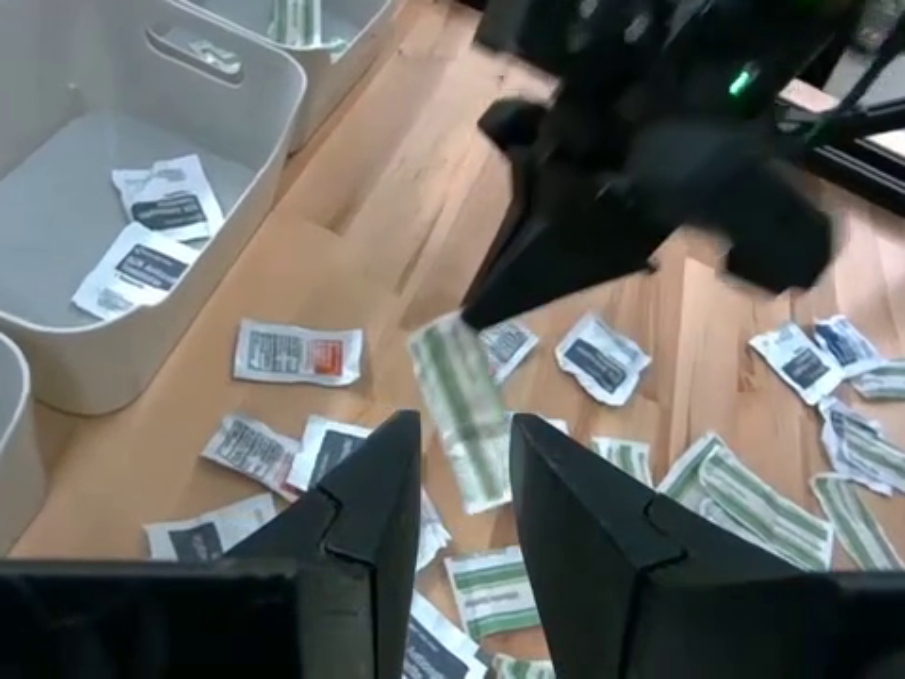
### If the dark label at <598, 366> were knocked directly away from the orange label at <327, 347>, would it slide toward the left or right edge of the picture?
(A) right
(B) left
A

### If the arm is centered on the green-and-white strip sachet at <491, 581> and needs to be centered on the orange label at <327, 347>, does it move left or right in the camera view?
(A) right
(B) left
B

### Is the gripper's left side, from the camera's view, the side facing the dark label at <598, 366>?
(A) no
(B) yes
A

